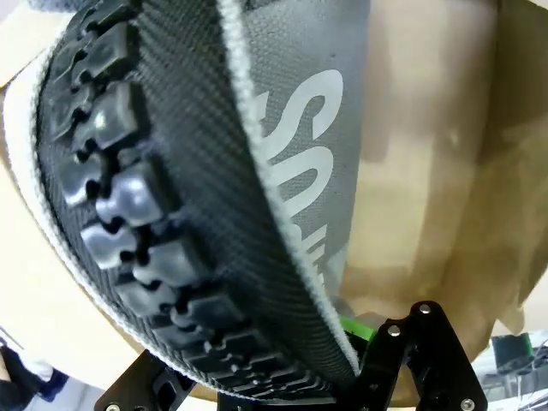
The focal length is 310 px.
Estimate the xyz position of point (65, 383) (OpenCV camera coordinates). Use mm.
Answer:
(-2158, 1768, 2351)

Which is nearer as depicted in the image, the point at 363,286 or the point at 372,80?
the point at 372,80

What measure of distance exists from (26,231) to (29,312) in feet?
0.338

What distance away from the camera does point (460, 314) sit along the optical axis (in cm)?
15.8

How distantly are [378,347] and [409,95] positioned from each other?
110mm

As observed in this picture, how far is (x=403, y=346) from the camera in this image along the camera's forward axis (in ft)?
0.325

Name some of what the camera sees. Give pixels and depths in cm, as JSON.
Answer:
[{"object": "pouch", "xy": [215, 171], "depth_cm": 5.1}, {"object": "brown box wall", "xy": [428, 154], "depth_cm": 14.8}]

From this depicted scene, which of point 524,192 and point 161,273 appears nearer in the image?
point 161,273

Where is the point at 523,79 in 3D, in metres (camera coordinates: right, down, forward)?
(0.101, -0.054, 0.089)

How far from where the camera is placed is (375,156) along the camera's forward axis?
0.153 meters

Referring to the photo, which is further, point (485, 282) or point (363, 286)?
point (363, 286)

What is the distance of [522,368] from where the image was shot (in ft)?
1.348

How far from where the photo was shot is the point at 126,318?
0.061 metres

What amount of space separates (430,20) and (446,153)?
0.070 metres

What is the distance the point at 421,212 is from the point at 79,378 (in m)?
0.318

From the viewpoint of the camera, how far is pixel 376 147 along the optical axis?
150 millimetres

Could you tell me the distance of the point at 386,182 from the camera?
16.2 centimetres

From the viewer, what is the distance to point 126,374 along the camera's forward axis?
0.297 ft
